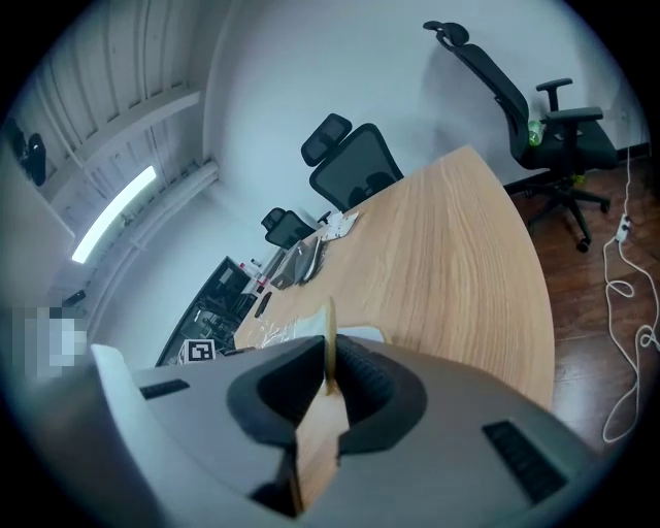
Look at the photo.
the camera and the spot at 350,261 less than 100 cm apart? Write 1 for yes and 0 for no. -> 1
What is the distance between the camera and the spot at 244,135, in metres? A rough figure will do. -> That's 1.37 m.
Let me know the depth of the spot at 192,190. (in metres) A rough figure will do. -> It's 1.84 m away.
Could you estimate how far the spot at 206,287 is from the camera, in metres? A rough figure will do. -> That's 2.30 m.
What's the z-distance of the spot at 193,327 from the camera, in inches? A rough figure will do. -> Looks like 81 in.
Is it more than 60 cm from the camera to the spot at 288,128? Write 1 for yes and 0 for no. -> 1
